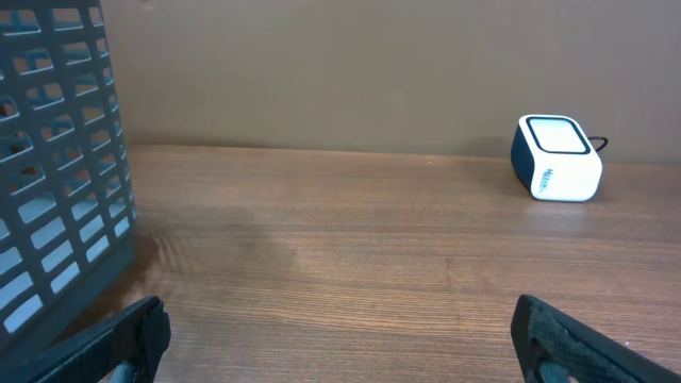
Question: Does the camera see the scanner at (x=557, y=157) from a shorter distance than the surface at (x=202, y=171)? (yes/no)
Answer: yes

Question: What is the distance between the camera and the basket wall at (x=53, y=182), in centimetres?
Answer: The camera is 24.9 cm from the basket wall at (x=53, y=182).

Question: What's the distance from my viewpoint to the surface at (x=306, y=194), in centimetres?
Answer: It's roughly 49.2 cm from the lens.

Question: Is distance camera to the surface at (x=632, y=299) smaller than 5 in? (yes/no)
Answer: no

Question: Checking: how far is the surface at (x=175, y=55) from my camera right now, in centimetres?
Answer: Around 58.2 cm.

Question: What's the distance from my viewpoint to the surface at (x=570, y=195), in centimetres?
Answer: I'd say 47.0 cm.

